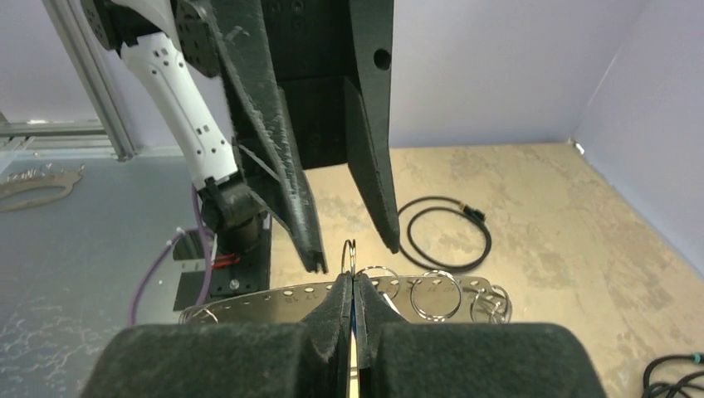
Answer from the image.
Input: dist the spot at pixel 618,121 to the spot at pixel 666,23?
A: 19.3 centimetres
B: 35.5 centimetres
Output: A
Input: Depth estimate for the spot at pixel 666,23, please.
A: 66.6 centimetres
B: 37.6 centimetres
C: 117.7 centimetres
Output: A
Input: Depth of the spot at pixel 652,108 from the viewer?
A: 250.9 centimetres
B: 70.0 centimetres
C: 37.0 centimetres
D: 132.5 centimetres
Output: B
